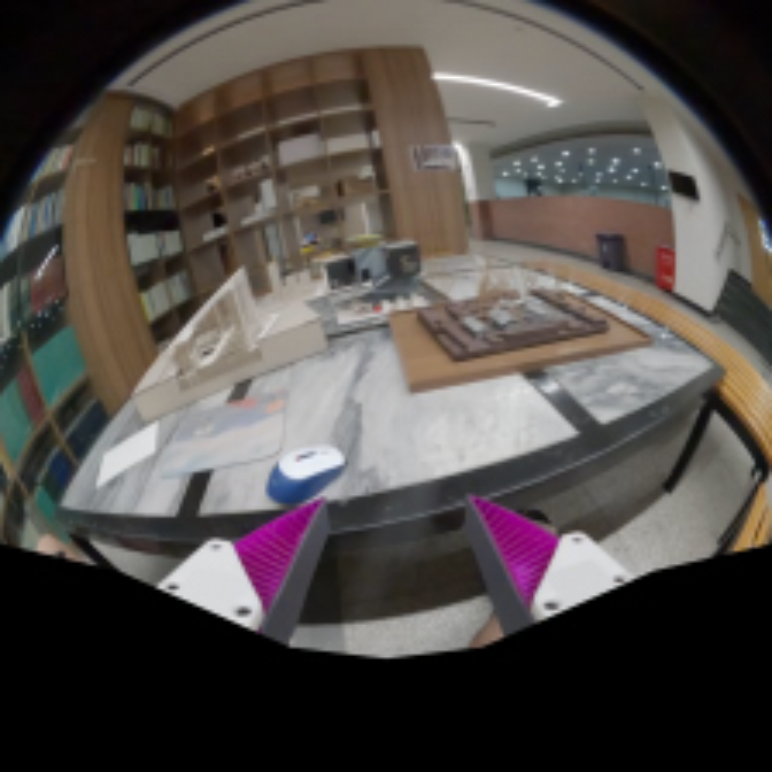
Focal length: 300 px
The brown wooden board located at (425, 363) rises 2.0 centimeters from the table.
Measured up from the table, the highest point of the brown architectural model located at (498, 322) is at 5.0 centimeters.
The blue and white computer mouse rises 3.4 centimeters from the table.
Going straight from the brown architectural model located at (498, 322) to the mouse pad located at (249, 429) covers 53.8 centimeters.
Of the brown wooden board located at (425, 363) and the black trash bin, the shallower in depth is the brown wooden board.
